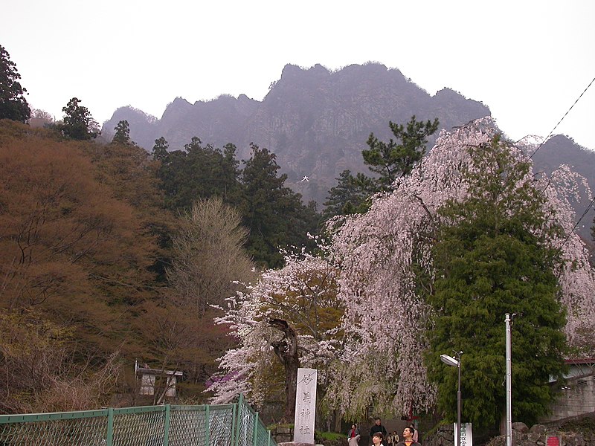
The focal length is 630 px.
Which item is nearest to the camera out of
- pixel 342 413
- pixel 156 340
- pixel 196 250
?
pixel 342 413

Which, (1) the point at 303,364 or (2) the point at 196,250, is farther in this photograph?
(2) the point at 196,250

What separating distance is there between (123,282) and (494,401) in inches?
925

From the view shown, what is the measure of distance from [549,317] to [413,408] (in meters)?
6.99

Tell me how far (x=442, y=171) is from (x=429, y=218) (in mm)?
1661

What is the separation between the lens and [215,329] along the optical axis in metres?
33.3

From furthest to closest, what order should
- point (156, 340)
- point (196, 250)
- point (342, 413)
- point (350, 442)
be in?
point (196, 250) > point (156, 340) > point (342, 413) > point (350, 442)

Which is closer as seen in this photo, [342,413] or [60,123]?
[342,413]

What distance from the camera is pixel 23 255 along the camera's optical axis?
2711 cm

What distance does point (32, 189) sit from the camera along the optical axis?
29.0 m

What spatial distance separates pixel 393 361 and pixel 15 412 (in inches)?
464

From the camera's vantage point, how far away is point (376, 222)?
1933 cm

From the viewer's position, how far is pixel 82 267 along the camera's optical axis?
2978cm

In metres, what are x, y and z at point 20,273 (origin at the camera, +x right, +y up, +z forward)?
(-11.48, -2.08, 25.94)

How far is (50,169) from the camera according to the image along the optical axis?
2991 centimetres

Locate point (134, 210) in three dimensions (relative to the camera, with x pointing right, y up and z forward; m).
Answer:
(-10.45, 0.79, 40.06)

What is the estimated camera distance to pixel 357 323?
2162 centimetres

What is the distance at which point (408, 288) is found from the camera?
62.2 feet

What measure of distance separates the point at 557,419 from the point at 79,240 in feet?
74.0

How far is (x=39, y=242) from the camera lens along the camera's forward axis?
2869 centimetres

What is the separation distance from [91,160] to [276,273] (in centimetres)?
2109

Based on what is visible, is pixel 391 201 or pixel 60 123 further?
pixel 60 123

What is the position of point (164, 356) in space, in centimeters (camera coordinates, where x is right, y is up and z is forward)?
(-667, -671, 3145)
